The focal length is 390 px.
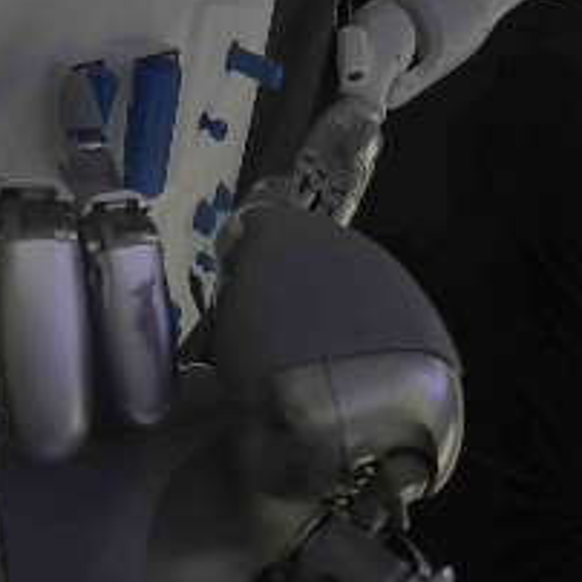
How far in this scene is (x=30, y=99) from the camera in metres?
0.124

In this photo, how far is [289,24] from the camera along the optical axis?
0.415m

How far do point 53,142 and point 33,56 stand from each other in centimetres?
3.8

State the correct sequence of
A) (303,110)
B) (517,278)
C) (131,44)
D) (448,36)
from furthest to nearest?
(517,278) > (303,110) > (448,36) > (131,44)

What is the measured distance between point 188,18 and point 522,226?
115.3 cm

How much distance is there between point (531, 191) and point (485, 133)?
0.647 feet

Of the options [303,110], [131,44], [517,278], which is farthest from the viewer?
[517,278]

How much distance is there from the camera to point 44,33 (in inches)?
4.57

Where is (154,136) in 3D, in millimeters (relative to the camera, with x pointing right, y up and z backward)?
(-68, 61, -179)

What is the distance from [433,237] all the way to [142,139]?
3.561 feet

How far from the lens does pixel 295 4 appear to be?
40.9 cm

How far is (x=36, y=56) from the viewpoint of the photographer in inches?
4.60

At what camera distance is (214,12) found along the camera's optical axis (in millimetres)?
230

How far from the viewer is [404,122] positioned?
1.101 m

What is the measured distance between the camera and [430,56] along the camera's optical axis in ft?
1.446

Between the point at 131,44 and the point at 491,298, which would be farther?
the point at 491,298

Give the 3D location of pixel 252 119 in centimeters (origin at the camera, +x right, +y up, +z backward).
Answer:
(-4.0, 14.9, -40.4)

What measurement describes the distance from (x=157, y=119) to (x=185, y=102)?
75 mm

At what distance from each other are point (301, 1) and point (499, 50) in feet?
3.026

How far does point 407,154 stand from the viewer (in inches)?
43.96

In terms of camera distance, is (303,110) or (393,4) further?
(303,110)

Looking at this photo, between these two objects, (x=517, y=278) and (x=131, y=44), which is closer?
(x=131, y=44)

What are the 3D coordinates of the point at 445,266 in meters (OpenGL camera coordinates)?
(0.459, 0.039, -1.150)
